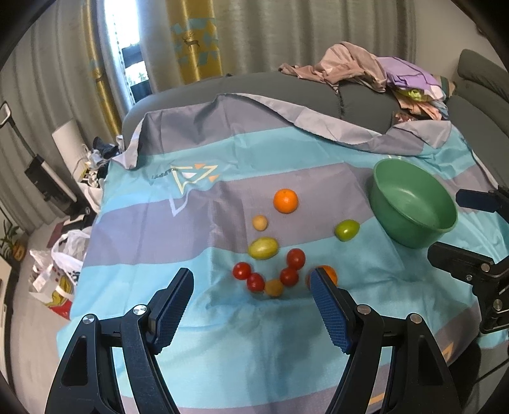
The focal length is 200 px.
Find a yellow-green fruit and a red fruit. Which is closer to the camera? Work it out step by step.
Yellow-green fruit: at (264, 247), depth: about 28.9 cm
Red fruit: at (289, 276), depth: about 25.8 cm
Comparison: 25.8 < 28.9
Closer: red fruit
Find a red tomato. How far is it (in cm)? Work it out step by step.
Location: (296, 258)
Edge pixels: (295, 248), (295, 269)
Size in the image = 269 - 248 = 21 px
Real size: about 3.1 cm
Depth = focal length * real size / size in the image = 200 * 3.1 / 21 = 29.5 cm
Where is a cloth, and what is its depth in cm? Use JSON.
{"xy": [345, 60], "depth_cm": 45.4}
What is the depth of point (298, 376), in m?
0.174
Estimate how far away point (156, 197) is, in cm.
42.6
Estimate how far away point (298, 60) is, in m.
0.769
